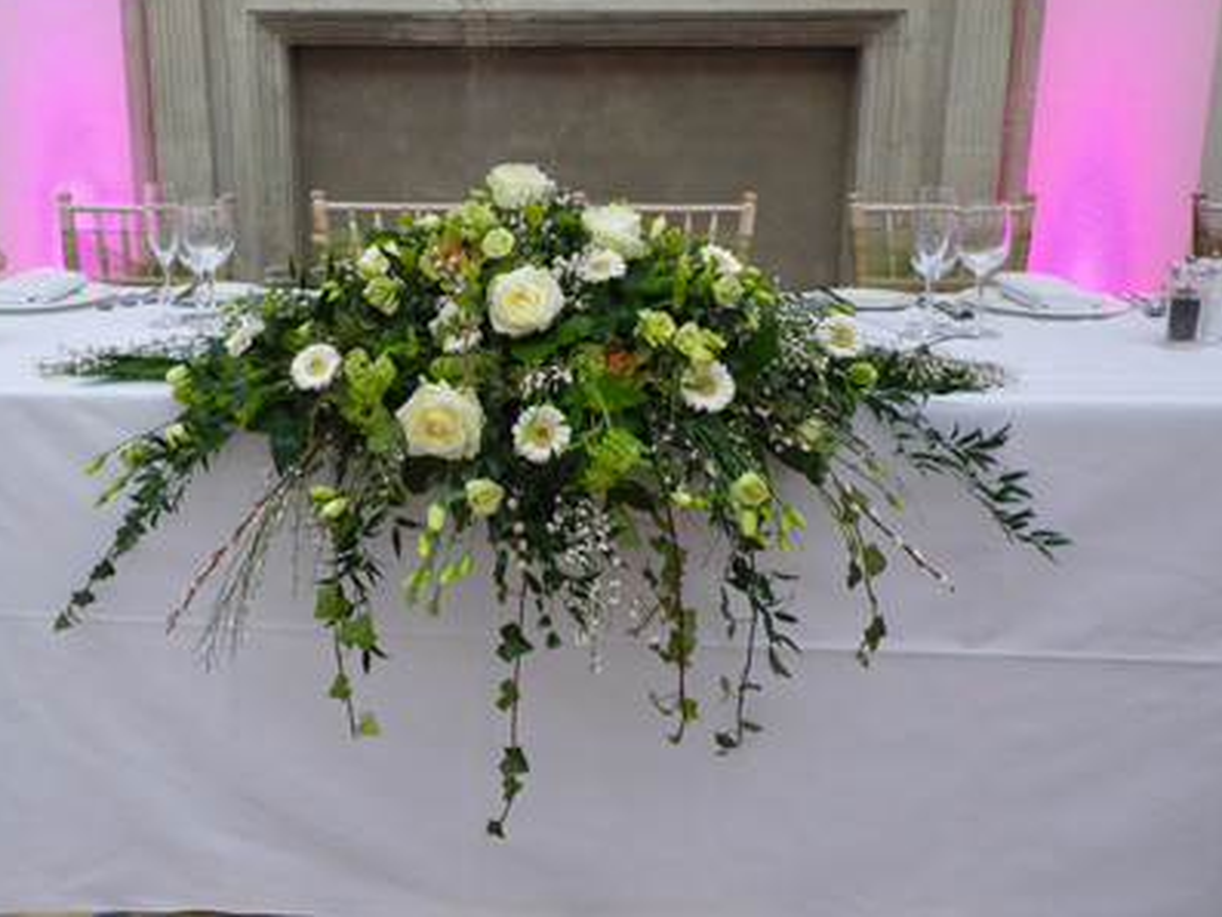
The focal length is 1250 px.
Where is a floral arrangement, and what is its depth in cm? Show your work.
Pixel: (549, 441)
Opposite edges: (50, 367), (1020, 478)
Size in the image = √((1020 - 50)² + (478 - 367)²) = 976 px
True size ≈ 109.2 cm
Distance from the camera = focal length · true size / size in the image = 1250 · 109.2 / 976 = 139.9 cm
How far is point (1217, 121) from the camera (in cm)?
363.0
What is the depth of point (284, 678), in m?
1.546
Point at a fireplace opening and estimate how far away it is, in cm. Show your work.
Pixel: (595, 127)
Opposite edges: (300, 103), (848, 152)
Size in the image = √((848 - 300)² + (152 - 103)²) = 550 px
True size ≈ 174.2 cm
Distance from the camera = focal length · true size / size in the image = 1250 · 174.2 / 550 = 395.9 cm
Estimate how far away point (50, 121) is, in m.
3.950
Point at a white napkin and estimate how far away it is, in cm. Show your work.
Pixel: (1045, 290)
Opposite edges: (995, 281), (1103, 303)
Size in the image = √((1103 - 995)² + (303 - 281)²) = 110 px
True size ≈ 17.0 cm
Distance from the camera = focal length · true size / size in the image = 1250 · 17.0 / 110 = 193.2 cm
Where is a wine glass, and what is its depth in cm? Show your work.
Pixel: (934, 247)
Opposite edges: (928, 340), (937, 186)
Size in the image = √((937 - 928)² + (340 - 186)²) = 154 px
True size ≈ 21.9 cm
Distance from the camera = focal length · true size / size in the image = 1250 · 21.9 / 154 = 177.8 cm
